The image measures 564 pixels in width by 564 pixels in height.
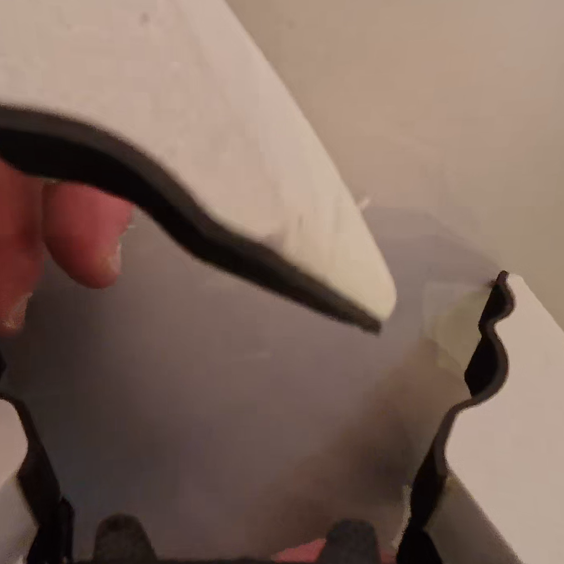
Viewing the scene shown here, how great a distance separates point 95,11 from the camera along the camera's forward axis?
3.3 cm

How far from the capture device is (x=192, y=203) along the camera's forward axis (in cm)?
3.6

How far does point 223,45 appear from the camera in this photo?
0.039 metres

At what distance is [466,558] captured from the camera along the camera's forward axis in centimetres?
6.7

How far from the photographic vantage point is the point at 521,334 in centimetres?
10.2

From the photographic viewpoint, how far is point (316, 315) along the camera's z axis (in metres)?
0.139

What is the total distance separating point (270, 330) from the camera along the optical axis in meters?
0.137

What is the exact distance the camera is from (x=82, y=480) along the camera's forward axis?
0.399 ft

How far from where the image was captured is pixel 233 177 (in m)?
0.036
